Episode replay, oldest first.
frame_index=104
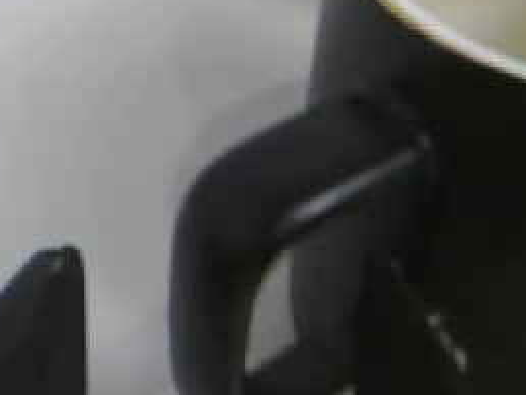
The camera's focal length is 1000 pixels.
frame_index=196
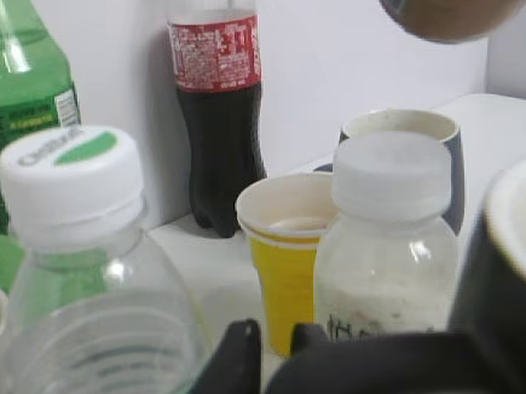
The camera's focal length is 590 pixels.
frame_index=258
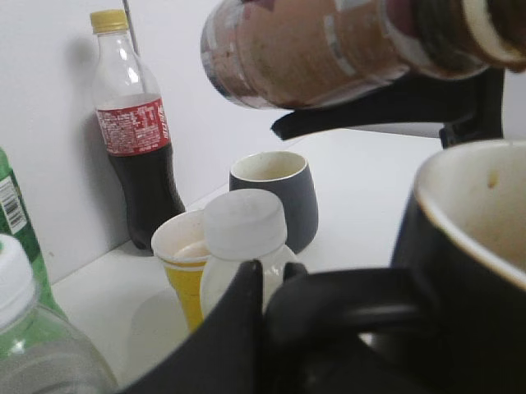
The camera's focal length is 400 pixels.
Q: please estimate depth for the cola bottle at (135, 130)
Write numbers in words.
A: thirty-seven centimetres
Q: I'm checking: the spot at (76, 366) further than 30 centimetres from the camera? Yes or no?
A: no
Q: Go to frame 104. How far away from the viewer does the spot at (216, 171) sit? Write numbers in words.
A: thirteen centimetres
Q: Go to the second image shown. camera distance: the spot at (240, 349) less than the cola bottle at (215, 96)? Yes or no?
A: yes
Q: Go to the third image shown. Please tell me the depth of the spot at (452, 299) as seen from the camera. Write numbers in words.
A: seven centimetres
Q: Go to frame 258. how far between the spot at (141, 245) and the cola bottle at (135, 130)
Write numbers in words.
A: twelve centimetres
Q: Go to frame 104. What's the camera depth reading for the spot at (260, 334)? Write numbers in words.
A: nineteen centimetres
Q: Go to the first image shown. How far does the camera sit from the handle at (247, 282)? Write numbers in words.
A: twelve centimetres
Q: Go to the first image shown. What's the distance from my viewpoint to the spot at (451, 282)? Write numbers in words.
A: fourteen centimetres
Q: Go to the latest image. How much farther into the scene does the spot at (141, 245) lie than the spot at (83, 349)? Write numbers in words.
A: twenty-seven centimetres
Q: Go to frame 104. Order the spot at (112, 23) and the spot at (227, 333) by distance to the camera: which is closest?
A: the spot at (227, 333)
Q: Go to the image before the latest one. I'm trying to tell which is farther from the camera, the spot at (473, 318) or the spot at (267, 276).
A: the spot at (267, 276)
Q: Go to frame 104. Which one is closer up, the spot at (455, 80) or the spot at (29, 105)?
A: the spot at (455, 80)
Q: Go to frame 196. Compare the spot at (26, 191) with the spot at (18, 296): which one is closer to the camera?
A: the spot at (26, 191)
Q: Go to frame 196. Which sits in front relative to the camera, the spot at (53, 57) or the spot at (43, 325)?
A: the spot at (43, 325)
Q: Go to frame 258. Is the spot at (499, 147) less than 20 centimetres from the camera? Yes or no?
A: yes
